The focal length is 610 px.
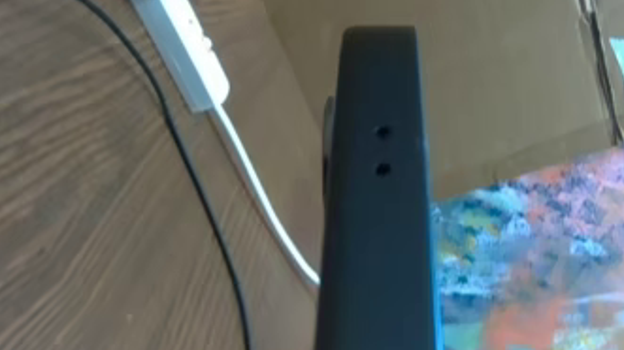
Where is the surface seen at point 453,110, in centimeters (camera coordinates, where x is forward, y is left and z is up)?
(94.5, -22.2, 10.1)

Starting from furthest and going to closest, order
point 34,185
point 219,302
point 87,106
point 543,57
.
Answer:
point 543,57 → point 219,302 → point 87,106 → point 34,185

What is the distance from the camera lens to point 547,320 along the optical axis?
1099 mm

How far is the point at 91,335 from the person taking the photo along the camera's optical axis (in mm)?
341

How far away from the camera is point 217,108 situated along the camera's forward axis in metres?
0.58

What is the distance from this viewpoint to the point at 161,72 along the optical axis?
521mm

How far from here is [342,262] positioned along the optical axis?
8.2 cm

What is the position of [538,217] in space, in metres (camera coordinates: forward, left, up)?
(1.012, -0.388, -0.073)

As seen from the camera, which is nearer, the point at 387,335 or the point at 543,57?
the point at 387,335

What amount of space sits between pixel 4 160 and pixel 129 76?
16.0 cm

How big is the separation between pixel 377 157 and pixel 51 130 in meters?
0.32

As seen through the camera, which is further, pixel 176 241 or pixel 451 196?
pixel 451 196

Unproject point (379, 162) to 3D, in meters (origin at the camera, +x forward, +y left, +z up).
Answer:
(0.093, -0.010, 0.002)

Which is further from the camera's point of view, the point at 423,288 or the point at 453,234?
the point at 453,234

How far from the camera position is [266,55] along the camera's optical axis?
33.17 inches

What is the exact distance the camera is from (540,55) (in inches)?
35.18

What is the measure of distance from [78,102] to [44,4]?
6.4 cm

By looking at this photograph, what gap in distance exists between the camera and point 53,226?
0.34 metres

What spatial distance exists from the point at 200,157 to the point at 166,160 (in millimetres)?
59

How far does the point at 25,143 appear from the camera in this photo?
34.6 cm

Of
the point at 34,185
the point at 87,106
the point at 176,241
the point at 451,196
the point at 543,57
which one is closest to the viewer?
the point at 34,185

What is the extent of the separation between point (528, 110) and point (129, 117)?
0.67 m

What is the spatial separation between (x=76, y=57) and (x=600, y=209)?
87.2 centimetres
